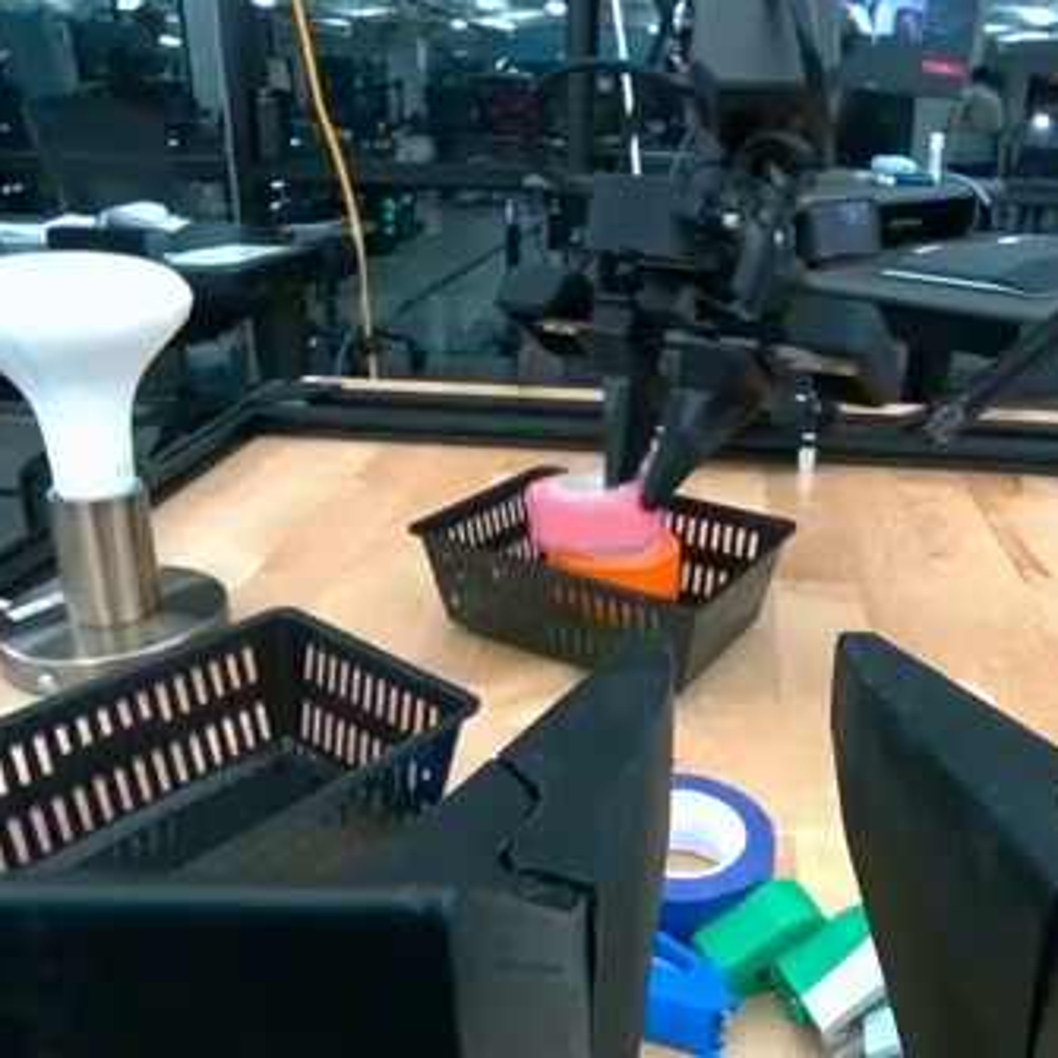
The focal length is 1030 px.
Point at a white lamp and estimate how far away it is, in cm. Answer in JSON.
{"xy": [64, 317], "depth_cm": 39.6}
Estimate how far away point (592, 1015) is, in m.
0.060
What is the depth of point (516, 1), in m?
3.256
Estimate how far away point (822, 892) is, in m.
0.345
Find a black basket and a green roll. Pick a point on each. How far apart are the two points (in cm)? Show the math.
Black basket: pixel (235, 762), depth: about 38.8 cm
Green roll: pixel (759, 930), depth: about 29.8 cm
Difference across the image: about 19.2 cm
Depth difference = 38.8 - 29.8 = 9.0 cm
Distance = sqrt(difference across the image^2 + depth difference^2) = sqrt(19.2^2 + 9.0^2) = 21.2 cm
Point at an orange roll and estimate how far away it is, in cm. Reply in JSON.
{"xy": [649, 570], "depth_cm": 46.9}
